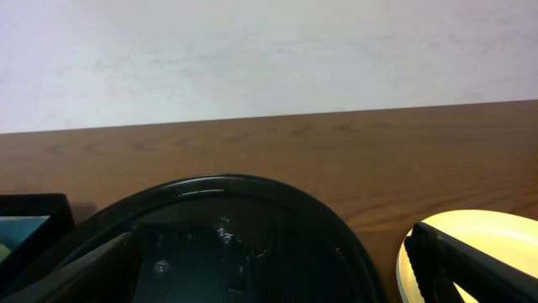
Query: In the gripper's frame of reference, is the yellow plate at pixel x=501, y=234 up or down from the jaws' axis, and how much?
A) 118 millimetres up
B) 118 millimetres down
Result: B)
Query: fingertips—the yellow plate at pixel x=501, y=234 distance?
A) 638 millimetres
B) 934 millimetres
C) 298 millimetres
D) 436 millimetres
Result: C)
